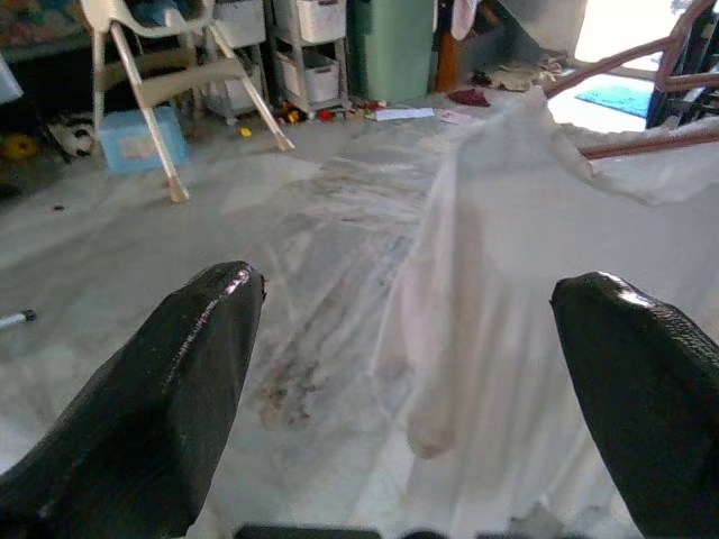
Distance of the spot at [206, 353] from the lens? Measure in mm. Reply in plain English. The spot at [206, 353] sits about 70 millimetres away.
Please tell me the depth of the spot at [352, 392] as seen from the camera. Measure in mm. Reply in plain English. 964 millimetres, roughly.
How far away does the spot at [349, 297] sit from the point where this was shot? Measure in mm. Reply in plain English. I'd say 1171 millimetres.
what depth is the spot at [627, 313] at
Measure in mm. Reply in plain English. The camera is 78 millimetres from the spot at [627, 313].
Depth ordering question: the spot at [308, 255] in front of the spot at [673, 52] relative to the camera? No
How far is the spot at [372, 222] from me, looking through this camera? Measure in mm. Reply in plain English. Maybe 1408 millimetres.
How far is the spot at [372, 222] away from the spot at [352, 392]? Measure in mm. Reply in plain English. Approximately 601 millimetres.
